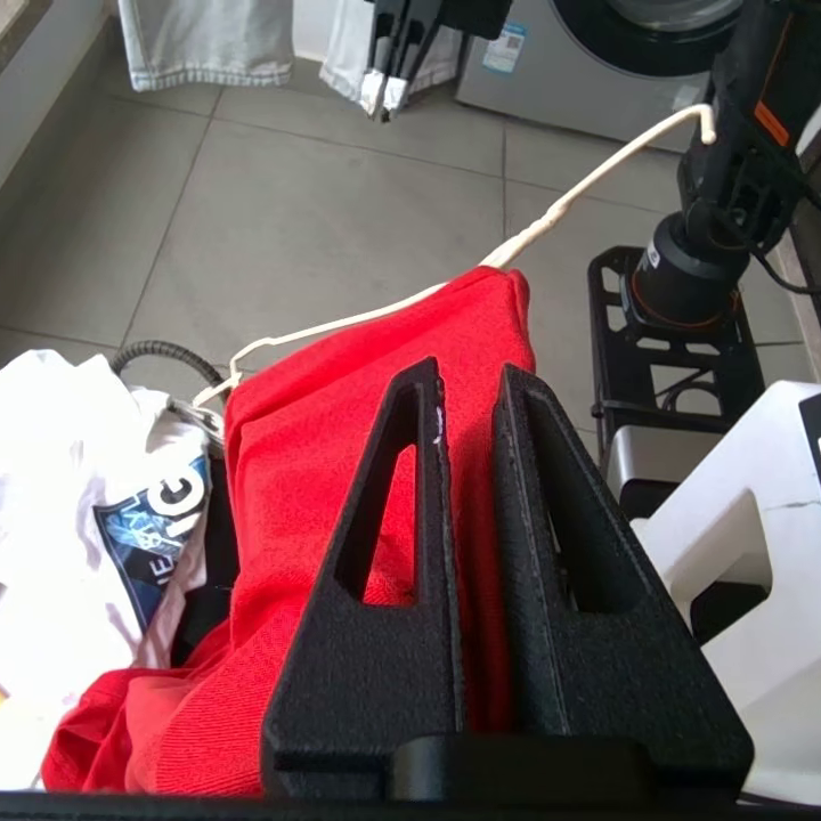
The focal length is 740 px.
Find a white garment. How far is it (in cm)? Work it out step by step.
Pixel: (73, 526)
Opposite edges: (50, 740), (80, 365)
Span in pixels = √((80 - 50)² + (740 - 365)²) = 376 px
Real span ≈ 31.1 cm
Depth = focal length · real span / span in pixels = 740 · 31.1 / 376 = 61.2 cm
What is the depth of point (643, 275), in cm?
68.3
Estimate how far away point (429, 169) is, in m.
1.480
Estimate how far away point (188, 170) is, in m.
1.383
